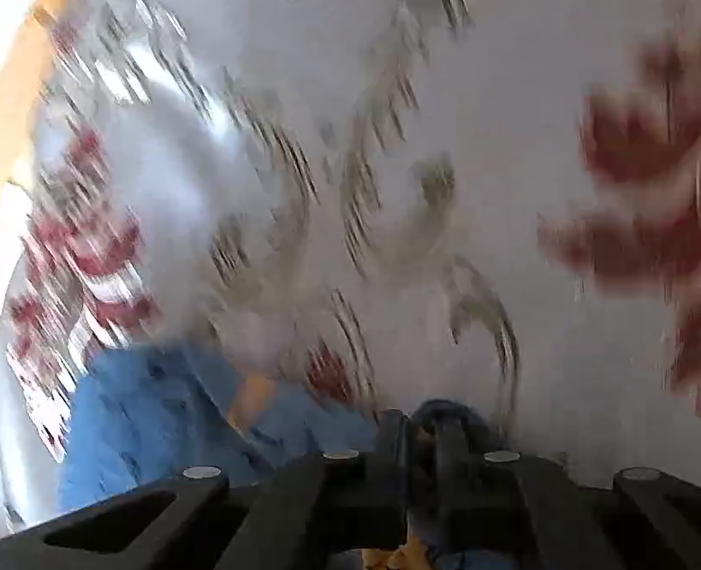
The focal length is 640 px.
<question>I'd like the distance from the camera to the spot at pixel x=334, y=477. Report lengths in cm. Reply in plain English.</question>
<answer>Along the camera's viewing axis, the spot at pixel x=334, y=477 is 9.7 cm out.</answer>
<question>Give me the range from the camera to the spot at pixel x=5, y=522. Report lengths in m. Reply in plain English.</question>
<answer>Along the camera's viewing axis, the spot at pixel x=5, y=522 is 0.354 m out.</answer>
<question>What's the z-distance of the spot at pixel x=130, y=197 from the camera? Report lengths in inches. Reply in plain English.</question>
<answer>The z-distance from the camera to the spot at pixel x=130, y=197 is 13.8 in.</answer>
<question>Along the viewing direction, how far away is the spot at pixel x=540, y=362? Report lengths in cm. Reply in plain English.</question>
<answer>The spot at pixel x=540, y=362 sits 17.2 cm from the camera.</answer>
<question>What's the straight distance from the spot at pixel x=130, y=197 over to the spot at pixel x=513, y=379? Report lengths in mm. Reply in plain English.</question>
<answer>The spot at pixel x=130, y=197 and the spot at pixel x=513, y=379 sit about 257 mm from each other.</answer>
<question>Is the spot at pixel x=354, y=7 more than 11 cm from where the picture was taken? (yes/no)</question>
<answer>Yes</answer>
